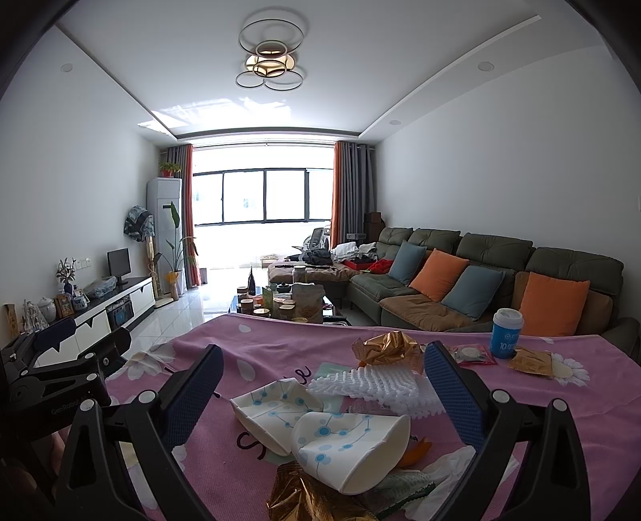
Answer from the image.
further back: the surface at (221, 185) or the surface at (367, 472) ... the surface at (221, 185)
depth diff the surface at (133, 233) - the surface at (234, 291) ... -0.95 m
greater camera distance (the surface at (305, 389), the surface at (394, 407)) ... the surface at (305, 389)
